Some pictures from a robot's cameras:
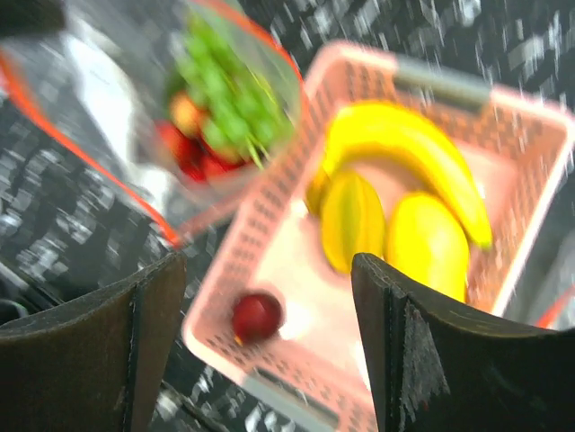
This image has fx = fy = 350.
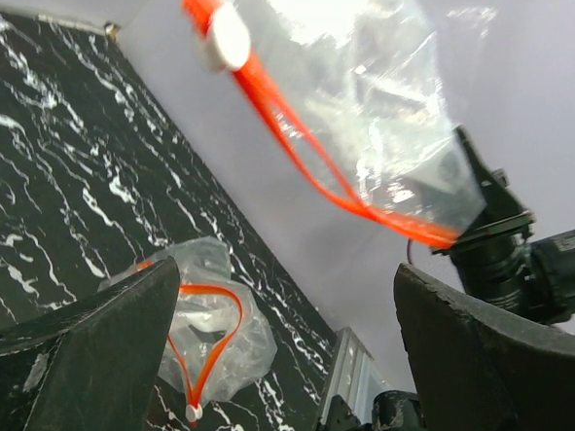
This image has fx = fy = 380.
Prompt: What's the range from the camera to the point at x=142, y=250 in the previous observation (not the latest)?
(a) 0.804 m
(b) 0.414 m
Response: b

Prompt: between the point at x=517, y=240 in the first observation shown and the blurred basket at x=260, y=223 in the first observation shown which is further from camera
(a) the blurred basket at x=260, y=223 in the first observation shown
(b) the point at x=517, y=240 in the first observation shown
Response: a

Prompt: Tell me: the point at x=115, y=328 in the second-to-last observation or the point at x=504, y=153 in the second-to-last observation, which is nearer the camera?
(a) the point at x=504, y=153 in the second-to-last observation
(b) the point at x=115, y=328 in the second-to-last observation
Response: b

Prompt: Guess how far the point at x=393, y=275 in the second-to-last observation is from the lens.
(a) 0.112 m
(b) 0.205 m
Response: a

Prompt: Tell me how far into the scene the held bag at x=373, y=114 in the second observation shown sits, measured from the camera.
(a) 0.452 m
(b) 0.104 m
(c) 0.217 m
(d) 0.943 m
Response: c

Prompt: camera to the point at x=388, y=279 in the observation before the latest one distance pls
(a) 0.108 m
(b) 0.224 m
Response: a

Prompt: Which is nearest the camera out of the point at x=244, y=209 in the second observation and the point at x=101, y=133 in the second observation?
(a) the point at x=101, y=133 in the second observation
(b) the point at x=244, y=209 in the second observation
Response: a

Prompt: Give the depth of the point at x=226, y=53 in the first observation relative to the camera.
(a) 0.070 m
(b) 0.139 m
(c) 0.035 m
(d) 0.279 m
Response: d

